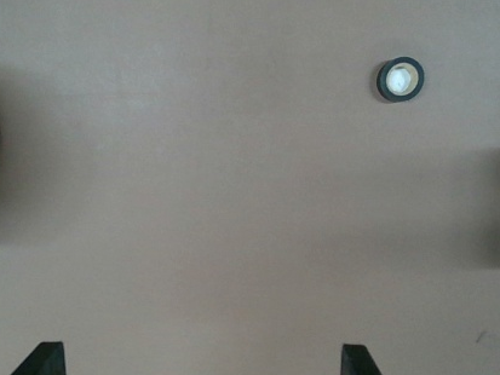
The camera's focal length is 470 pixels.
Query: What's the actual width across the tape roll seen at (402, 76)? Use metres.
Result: roughly 0.06 metres
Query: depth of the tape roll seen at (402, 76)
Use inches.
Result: 23 inches, roughly.
